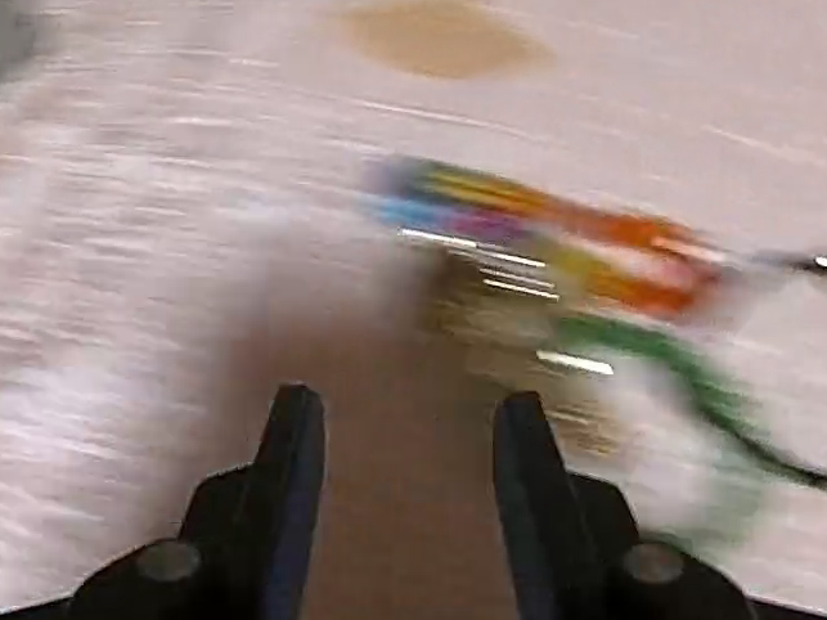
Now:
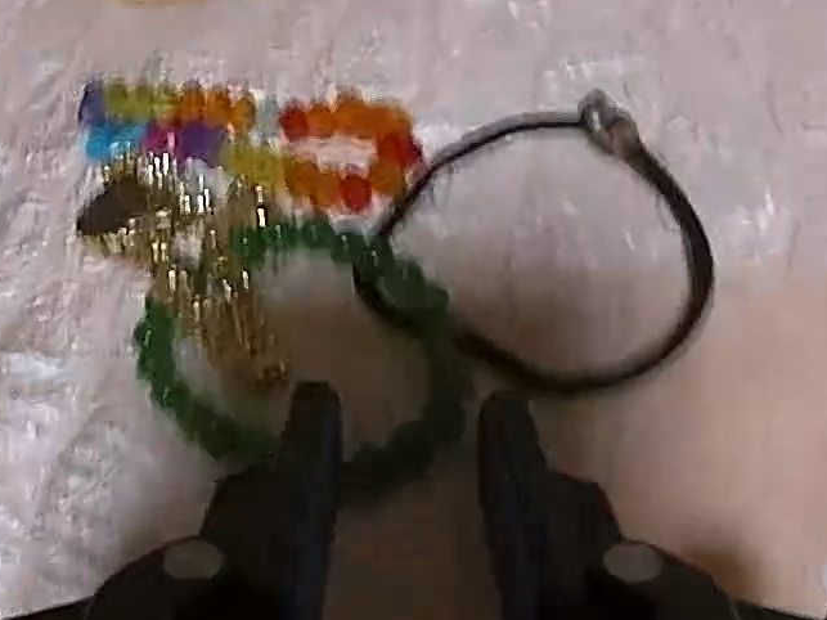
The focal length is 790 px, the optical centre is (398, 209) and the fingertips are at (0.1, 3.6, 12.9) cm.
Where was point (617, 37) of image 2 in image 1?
out of view
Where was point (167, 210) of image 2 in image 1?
[498, 297]
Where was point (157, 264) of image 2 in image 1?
[480, 343]
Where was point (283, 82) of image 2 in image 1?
[570, 182]
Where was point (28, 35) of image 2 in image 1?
[276, 72]
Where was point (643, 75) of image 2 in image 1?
out of view
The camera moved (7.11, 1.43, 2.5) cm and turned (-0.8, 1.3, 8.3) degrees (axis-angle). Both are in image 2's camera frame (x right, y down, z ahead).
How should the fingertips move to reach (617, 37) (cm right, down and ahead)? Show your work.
Same point in image 1: out of view, so can't triangulate
Estimated depth ≈ 18.1 cm
Right of the camera ≈ 5.3 cm
Down from the camera ≈ -4.1 cm
From the fingertips = (right, down, depth) - fingertips = (5.3, -4.1, 18.1) - (0.1, 3.6, 12.9) = (5.2, -7.7, 5.2) cm
Between the fingers? no
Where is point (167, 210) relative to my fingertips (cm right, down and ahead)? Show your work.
Same point in image 1: (498, 297)
Lens distortion: small
Without the rotation = (498, 297) rotated by (0.8, -1.3, -8.3) degrees = (491, 272)
Disparity in x = 491 - 167 = 324 px
Pixels from centre = 491 - 398 = 93 px
Depth = (focal length * move right - pixels from centre * move ahead) / disparity = (790 * 7.11 - 93 * 2.5) / 324 = (5616.9 - 232.5) / 324 = 5384.4 / 324 = 16.6 cm
Right of the camera = (x - centre x) * depth / focal length = (167 - 398) * 16.6 / 790 = -4.9 cm
Down from the camera = (y - centre y) * depth / focal length = (210 - 209) * 16.6 / 790 = 0.0 cm
From the fingertips = (right, down, depth) - fingertips = (-4.9, 0.0, 16.6) - (0.1, 3.6, 12.9) = (-5.0, -3.6, 3.7) cm
Between the fingers? no
